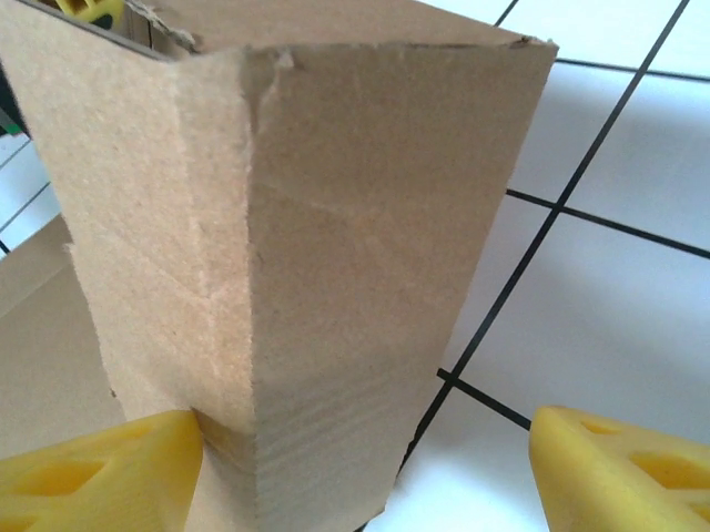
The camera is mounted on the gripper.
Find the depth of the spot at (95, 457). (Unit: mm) 71 millimeters.
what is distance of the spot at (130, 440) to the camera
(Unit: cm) Its depth is about 7.6 centimeters.
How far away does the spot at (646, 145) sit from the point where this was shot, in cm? The spot at (646, 145) sits about 21.4 centimeters away.
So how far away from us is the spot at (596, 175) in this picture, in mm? Estimated at 215 millimeters.
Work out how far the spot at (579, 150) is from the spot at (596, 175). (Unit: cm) It comes to 1.9 centimeters.
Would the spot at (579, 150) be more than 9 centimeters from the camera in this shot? Yep.
